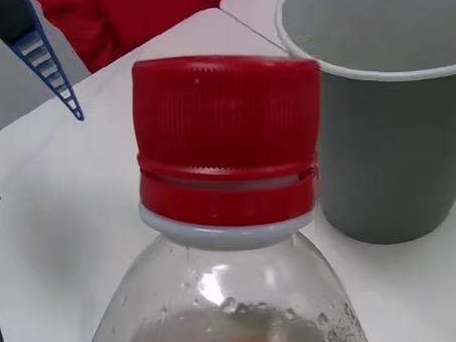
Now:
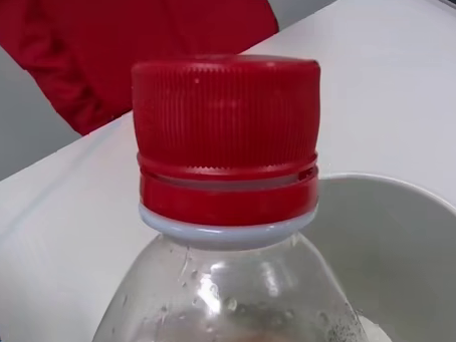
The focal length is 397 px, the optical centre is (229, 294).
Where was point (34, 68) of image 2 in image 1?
[57, 7]
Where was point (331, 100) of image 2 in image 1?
out of view
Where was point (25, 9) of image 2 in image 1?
out of view
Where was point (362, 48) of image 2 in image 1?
out of view
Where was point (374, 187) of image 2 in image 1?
out of view
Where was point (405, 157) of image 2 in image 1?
hidden
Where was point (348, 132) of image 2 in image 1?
hidden
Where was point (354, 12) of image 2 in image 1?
out of view
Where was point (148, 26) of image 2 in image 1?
out of view
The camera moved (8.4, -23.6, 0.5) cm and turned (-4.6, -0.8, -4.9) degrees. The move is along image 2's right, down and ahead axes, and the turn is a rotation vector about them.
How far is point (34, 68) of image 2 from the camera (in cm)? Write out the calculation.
Same point in image 1: (57, 7)
Lens distortion: too large to triangulate
Depth ~ 71.8 cm
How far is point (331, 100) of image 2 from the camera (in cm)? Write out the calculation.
Same point in image 1: out of view, so can't triangulate
Depth ~ 64.9 cm
